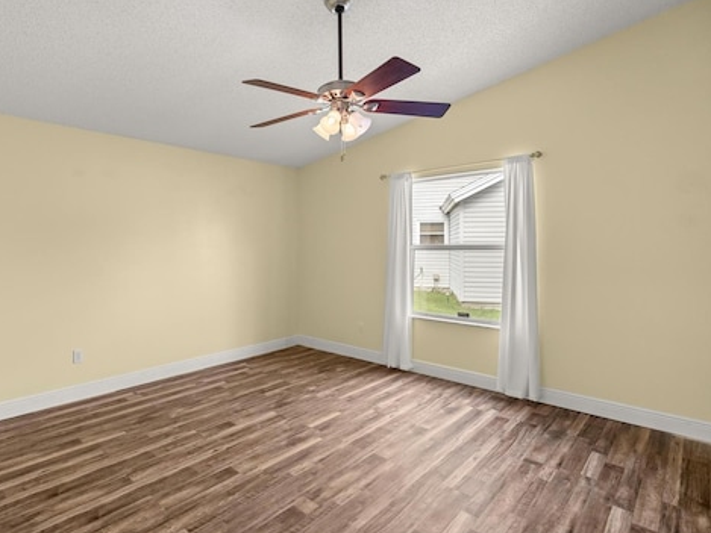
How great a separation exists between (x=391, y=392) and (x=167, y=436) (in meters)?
2.08

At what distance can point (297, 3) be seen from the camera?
2.43m

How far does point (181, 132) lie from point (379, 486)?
3555 mm

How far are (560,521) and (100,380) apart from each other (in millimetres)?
3750

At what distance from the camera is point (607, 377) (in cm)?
381

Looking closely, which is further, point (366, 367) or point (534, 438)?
point (366, 367)

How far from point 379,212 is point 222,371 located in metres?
2.61

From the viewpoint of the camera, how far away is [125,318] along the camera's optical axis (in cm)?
397

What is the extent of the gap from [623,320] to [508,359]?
3.17ft

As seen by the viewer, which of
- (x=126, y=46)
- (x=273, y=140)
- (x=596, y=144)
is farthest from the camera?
(x=273, y=140)

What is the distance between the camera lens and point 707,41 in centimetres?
331

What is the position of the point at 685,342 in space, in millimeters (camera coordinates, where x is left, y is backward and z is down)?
(-2430, -3496, 557)

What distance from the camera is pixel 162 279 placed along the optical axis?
14.1ft

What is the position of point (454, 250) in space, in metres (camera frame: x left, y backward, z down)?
(-1.03, -4.69, -0.18)

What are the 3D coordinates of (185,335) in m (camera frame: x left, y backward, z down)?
(1.93, -4.55, 0.77)

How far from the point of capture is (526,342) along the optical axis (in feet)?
13.3

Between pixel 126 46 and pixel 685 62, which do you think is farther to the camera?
pixel 685 62

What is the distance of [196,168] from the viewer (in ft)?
15.0

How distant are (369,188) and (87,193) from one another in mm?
3093

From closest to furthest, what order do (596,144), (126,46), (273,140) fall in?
(126,46) → (596,144) → (273,140)

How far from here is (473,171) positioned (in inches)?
174

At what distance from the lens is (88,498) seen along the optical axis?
223 centimetres
